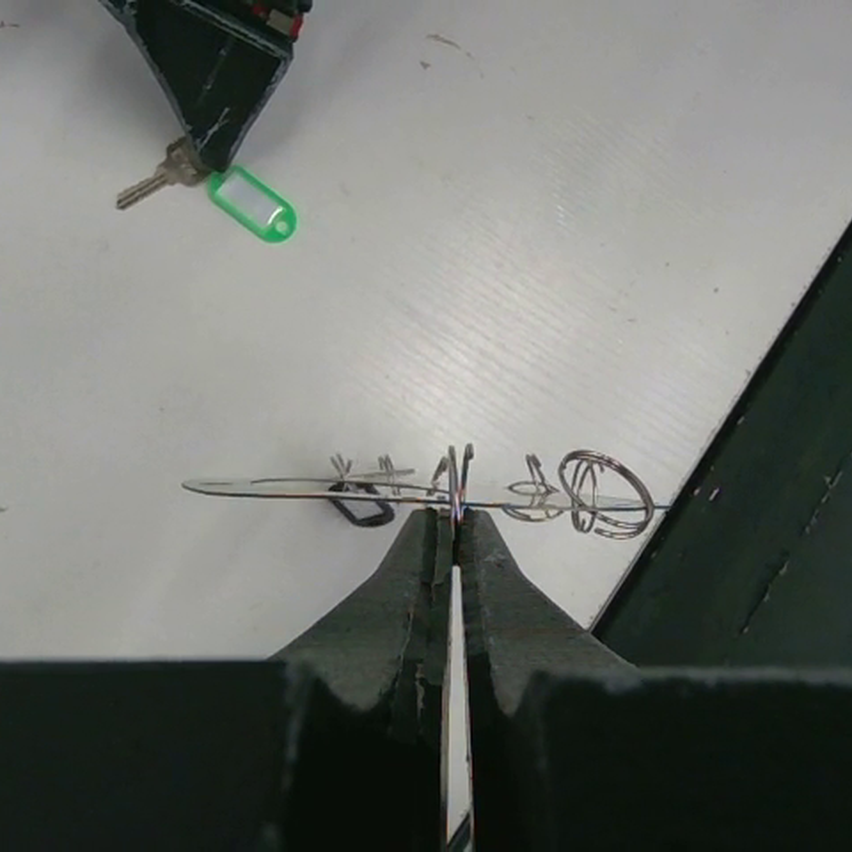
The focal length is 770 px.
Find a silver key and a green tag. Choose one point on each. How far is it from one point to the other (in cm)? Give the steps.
Silver key: pixel (181, 173), depth ~ 37.9 cm
Green tag: pixel (254, 205), depth ~ 38.2 cm
Gap across the image ~ 3.9 cm
Depth gap = 38.2 - 37.9 = 0.3 cm
Total distance = sqrt(gap across the image**2 + depth gap**2) = sqrt(3.9**2 + 0.3**2) = 3.9 cm
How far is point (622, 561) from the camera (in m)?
0.394
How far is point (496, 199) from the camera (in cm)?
39.5
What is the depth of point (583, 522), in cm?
39.2
